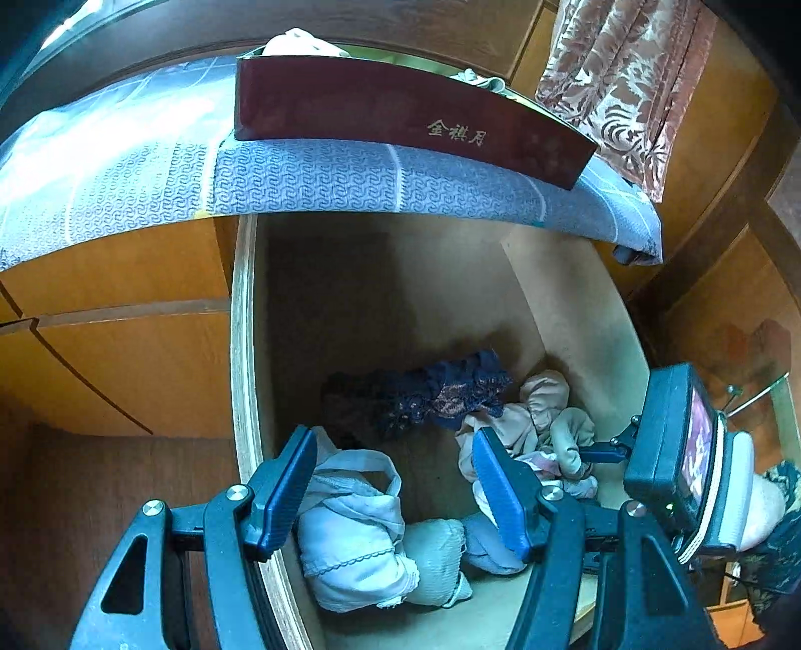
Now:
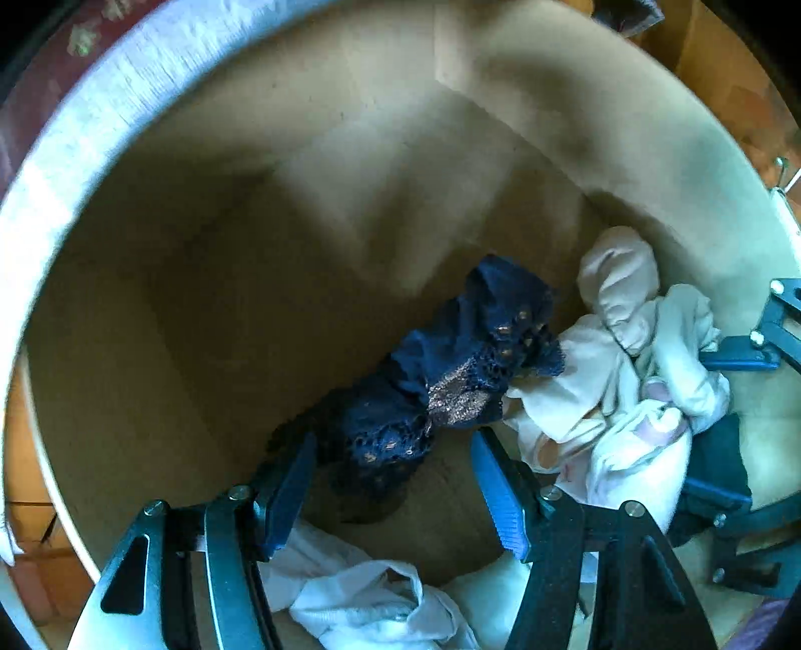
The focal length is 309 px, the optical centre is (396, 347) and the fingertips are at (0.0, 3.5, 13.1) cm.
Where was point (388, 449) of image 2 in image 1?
[411, 407]
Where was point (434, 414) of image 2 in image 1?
[437, 402]
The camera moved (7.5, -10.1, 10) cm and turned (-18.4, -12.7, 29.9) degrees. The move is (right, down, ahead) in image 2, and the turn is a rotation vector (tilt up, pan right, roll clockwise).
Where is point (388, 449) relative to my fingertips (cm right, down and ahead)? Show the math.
Same point in image 1: (411, 407)
Lens distortion: small
Without the rotation = (411, 407) rotated by (18.4, 12.7, -29.9) degrees = (482, 277)
Parallax in y = 277 − 449 = -172 px
Pixels from centre = 277 − 347 = -70 px
Depth = (focal length × move down − pixels from centre × move ahead) ÷ parallax = (309 × (-10.1) − (-70) × 10) ÷ (-172) = (-3120.9 − (-700)) ÷ (-172) = -2420.9 ÷ (-172) = 14.1 cm
Right of the camera = (x − centre x) × depth ÷ focal length = (388 − 396) × 14.1 ÷ 309 = -0.4 cm
Down from the camera = (y − centre y) × depth ÷ focal length = (449 − 347) × 14.1 ÷ 309 = 4.7 cm
Offset = (right, down, depth) − fingertips = (-0.4, 4.7, 14.1) − (0.0, 3.5, 13.1) = (-0.4, 1.2, 1.0) cm
Would the fingertips close on that exact spot? maybe
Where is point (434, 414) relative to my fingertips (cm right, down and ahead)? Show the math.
Same point in image 1: (437, 402)
Lens distortion: small
Without the rotation = (437, 402) rotated by (18.4, 12.7, -29.9) degrees = (505, 258)
Parallax in y = 258 − 414 = -156 px
Pixels from centre = 258 − 347 = -89 px
Depth = (focal length × move down − pixels from centre × move ahead) ÷ parallax = (309 × (-10.1) − (-89) × 10) ÷ (-156) = (-3120.9 − (-890)) ÷ (-156) = -2230.9 ÷ (-156) = 14.3 cm
Right of the camera = (x − centre x) × depth ÷ focal length = (434 − 396) × 14.3 ÷ 309 = 1.8 cm
Down from the camera = (y − centre y) × depth ÷ focal length = (414 − 347) × 14.3 ÷ 309 = 3.1 cm
Offset = (right, down, depth) − fingertips = (1.8, 3.1, 14.3) − (0.0, 3.5, 13.1) = (1.8, -0.4, 1.2) cm
Would the fingertips close on that exact spot? maybe
